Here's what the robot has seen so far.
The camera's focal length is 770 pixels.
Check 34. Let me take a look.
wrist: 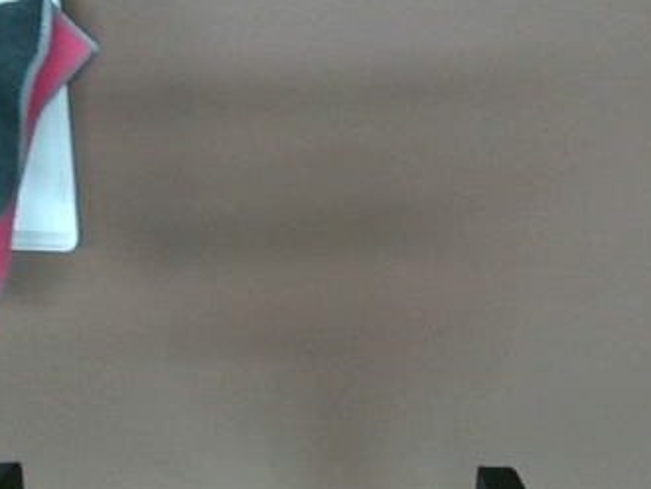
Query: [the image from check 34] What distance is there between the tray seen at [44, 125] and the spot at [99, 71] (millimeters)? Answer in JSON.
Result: {"estimate_mm": 56}
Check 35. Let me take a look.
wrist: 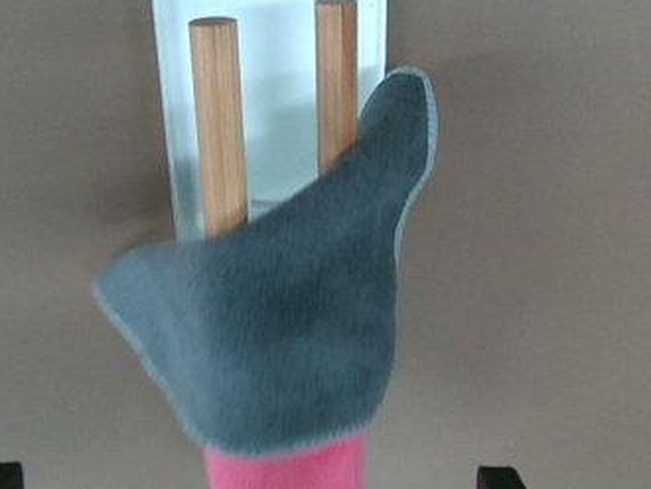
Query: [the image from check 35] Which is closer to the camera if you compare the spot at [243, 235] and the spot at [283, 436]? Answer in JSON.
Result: {"estimate": "spot at [243, 235]"}
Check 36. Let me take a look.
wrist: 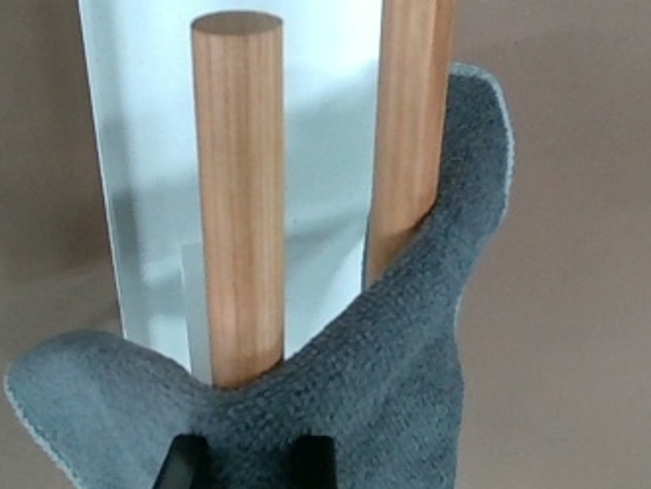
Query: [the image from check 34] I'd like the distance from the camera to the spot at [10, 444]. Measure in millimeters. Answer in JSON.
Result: {"estimate_mm": 653}
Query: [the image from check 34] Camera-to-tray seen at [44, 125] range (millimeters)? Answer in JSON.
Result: {"estimate_mm": 532}
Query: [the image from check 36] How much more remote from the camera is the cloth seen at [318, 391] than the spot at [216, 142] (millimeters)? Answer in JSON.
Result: {"estimate_mm": 26}
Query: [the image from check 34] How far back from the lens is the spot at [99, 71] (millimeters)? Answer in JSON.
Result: {"estimate_mm": 524}
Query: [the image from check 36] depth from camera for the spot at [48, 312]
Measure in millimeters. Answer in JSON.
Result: {"estimate_mm": 277}
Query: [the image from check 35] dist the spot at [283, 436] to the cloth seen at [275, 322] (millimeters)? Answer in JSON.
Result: {"estimate_mm": 50}
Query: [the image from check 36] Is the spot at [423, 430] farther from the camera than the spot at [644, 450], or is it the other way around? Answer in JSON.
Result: {"estimate": "spot at [644, 450]"}
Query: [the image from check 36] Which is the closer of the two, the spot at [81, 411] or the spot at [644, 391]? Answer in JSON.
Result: {"estimate": "spot at [81, 411]"}
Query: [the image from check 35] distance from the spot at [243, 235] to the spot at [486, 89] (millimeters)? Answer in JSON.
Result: {"estimate_mm": 174}
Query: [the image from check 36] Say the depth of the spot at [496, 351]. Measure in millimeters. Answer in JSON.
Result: {"estimate_mm": 342}
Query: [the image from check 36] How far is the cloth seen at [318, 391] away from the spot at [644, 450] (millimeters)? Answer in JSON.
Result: {"estimate_mm": 314}
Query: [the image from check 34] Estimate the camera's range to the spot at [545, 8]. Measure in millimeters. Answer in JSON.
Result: {"estimate_mm": 511}
